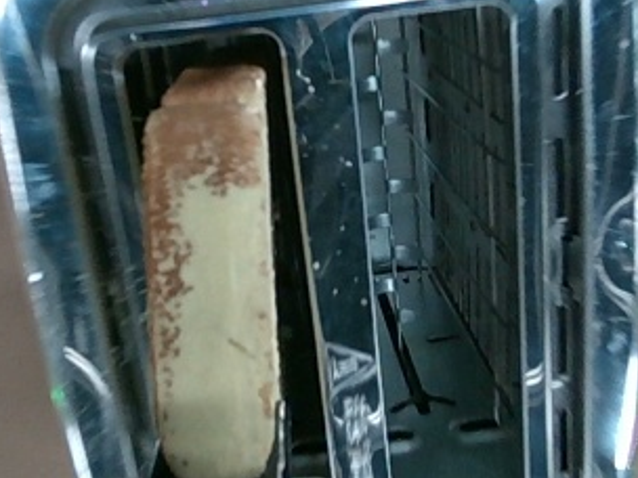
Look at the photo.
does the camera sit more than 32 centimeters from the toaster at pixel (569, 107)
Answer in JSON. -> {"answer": false}
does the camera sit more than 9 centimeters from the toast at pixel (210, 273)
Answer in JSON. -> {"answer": true}
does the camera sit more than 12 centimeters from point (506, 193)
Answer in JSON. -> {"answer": true}
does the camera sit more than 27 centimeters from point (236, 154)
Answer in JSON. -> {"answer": false}
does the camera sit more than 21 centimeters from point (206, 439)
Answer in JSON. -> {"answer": false}
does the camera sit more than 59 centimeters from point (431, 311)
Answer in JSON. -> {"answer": false}
